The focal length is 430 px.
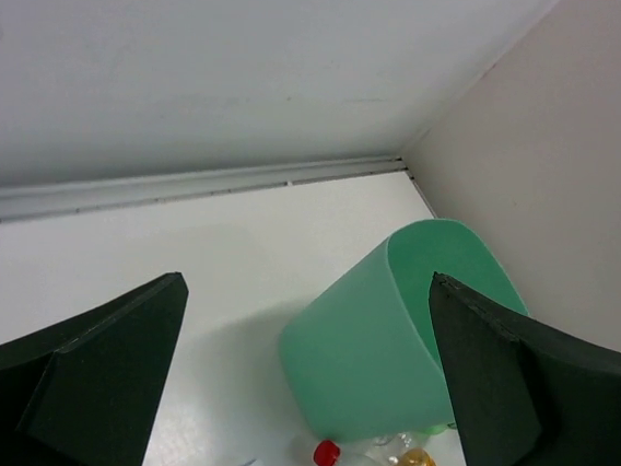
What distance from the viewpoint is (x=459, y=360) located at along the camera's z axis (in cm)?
11.5

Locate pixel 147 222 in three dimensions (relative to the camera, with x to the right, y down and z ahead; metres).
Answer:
(-0.228, -0.015, 0.604)

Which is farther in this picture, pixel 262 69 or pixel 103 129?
pixel 262 69

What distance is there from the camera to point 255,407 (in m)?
0.548

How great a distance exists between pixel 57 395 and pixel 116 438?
2.9cm

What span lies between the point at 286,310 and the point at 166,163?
0.298m

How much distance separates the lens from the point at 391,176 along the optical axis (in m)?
1.016

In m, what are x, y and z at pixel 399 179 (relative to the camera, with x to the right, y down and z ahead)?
(0.215, -0.128, 1.025)

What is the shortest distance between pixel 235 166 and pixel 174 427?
1.477ft

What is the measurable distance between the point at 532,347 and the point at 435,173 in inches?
41.74

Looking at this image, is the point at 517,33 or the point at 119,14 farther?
the point at 517,33

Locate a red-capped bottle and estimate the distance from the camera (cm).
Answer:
(326,454), 52.4 cm

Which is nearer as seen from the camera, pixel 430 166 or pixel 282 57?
pixel 282 57

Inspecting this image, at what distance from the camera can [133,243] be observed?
1.888 feet

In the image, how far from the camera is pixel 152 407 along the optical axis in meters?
0.124

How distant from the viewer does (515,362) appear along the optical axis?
0.081 metres

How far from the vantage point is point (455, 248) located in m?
0.568

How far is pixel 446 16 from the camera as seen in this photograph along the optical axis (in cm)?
70.3
